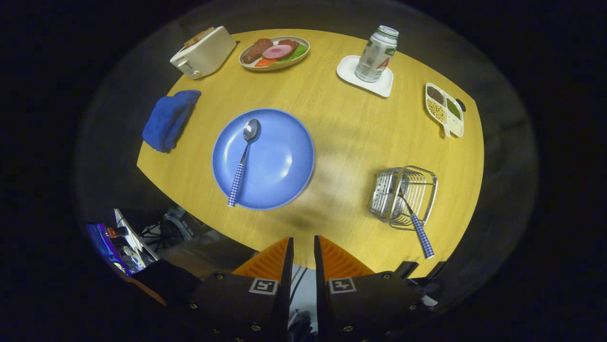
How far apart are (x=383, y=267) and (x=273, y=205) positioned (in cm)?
29.7

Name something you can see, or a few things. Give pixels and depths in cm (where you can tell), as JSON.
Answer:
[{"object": "blue plate", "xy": [279, 161], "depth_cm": 29.4}, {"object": "wire cutlery holder", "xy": [404, 195]}, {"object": "fork", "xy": [414, 220]}, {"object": "yellow wooden table", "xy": [351, 137], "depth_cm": 29.3}, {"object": "spoon", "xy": [243, 161], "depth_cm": 29.2}]

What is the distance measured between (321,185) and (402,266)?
307 mm

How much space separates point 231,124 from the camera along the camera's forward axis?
28.7 cm

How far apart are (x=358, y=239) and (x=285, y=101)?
1.193 ft

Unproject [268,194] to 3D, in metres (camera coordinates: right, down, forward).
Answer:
(-0.064, 0.048, 0.283)

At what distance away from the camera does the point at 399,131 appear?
28.6 cm

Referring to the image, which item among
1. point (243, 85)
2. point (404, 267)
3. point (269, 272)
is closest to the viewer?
point (269, 272)

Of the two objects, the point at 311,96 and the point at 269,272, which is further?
the point at 311,96

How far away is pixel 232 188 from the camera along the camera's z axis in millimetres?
273

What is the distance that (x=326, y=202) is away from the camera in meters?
0.284

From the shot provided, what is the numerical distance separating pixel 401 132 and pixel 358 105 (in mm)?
116

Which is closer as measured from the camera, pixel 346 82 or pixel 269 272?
pixel 269 272

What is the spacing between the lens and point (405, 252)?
0.257 meters

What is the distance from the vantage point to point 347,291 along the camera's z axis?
2.10 inches

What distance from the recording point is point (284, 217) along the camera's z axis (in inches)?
11.30

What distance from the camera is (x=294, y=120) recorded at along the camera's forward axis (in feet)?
0.918

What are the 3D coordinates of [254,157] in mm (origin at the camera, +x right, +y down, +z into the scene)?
(-96, -31, 299)
